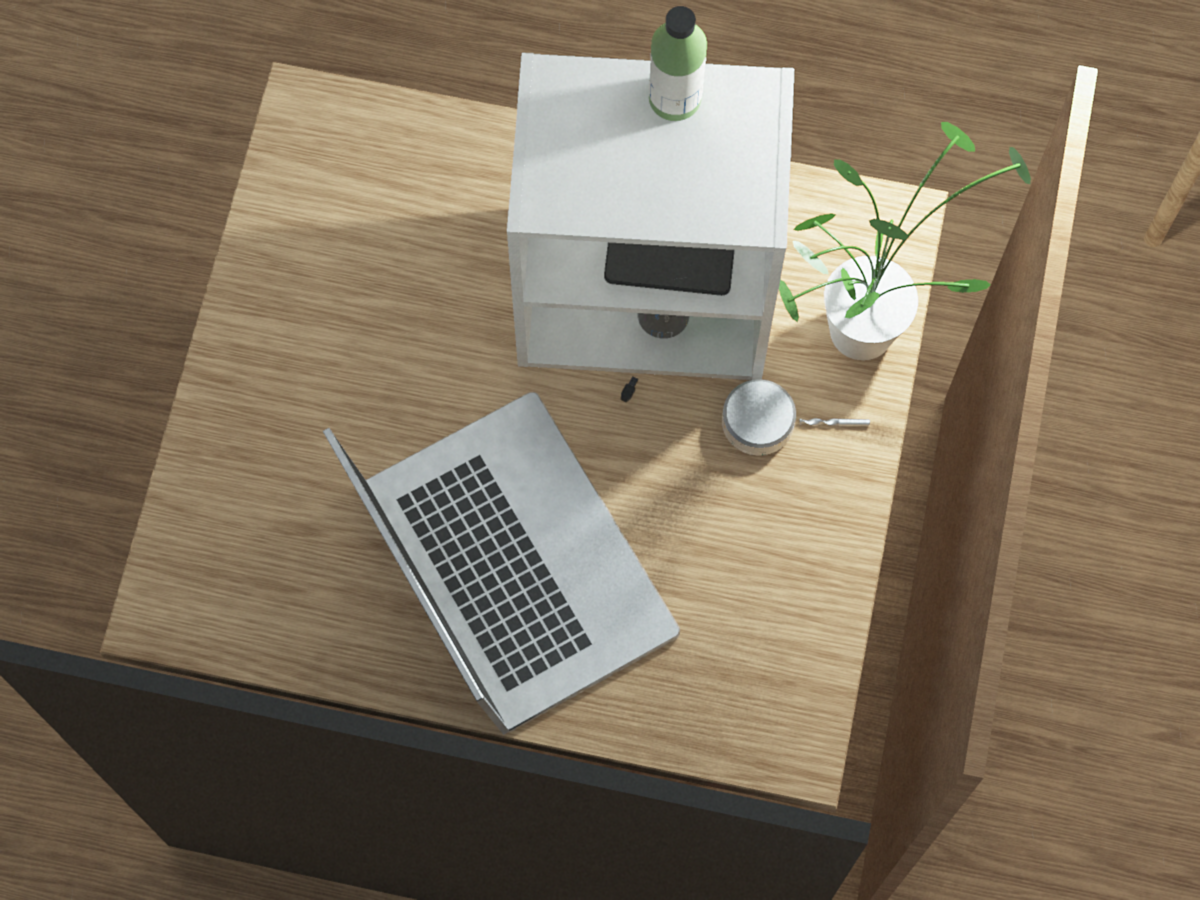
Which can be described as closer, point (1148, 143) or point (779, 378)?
point (779, 378)

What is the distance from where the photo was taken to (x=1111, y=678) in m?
3.358

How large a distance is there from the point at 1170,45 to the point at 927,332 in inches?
25.08

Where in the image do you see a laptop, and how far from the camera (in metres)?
[516, 561], 2.685 metres

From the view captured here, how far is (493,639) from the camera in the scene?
8.712 ft

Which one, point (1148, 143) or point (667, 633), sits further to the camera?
point (1148, 143)

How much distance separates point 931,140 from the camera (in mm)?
3642

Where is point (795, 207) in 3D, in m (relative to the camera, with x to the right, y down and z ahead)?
(0.238, -0.295, 2.849)

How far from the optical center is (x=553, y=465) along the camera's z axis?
8.940 feet

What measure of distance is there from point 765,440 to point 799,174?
0.364m

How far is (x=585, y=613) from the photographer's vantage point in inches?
104.96

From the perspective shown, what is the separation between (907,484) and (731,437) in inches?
31.15

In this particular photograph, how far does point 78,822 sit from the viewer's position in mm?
3283

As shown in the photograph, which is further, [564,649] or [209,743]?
[564,649]

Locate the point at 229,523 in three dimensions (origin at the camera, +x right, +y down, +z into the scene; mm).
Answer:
(-429, 85, 2713)

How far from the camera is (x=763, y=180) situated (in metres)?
2.441

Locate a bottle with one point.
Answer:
(677, 66)

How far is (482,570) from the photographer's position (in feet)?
8.797

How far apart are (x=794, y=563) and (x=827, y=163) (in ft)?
3.609
